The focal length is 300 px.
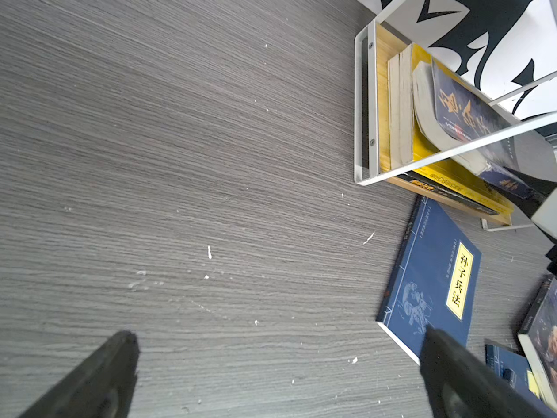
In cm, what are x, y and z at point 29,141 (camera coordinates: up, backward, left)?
(4.3, -19.3, 16.6)

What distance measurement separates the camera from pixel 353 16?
0.418 meters

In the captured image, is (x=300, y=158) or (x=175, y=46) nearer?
(x=175, y=46)

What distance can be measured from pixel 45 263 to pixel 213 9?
257 mm

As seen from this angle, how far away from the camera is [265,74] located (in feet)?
1.010

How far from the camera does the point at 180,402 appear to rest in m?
0.217

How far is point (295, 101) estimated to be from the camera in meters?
0.323

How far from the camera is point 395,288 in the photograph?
0.340m

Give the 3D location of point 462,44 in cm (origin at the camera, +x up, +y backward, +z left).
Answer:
(28.3, -52.3, -33.5)

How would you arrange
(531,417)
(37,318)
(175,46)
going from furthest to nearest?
1. (175,46)
2. (37,318)
3. (531,417)

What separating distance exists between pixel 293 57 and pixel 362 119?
11.2cm

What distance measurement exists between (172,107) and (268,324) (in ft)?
0.630

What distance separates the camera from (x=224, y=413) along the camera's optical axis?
232 millimetres

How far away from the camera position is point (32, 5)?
0.673 feet

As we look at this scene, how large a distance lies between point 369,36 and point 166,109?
0.937 feet

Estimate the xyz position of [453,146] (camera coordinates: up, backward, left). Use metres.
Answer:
(0.052, -0.256, -0.152)

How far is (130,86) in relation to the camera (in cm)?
23.3

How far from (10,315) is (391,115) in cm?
36.8

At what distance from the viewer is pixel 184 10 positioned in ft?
0.888

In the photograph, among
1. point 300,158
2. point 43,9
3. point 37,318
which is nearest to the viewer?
point 37,318

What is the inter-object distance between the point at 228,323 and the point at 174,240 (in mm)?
75

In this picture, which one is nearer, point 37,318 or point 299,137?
point 37,318

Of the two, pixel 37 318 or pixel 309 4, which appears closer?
pixel 37 318
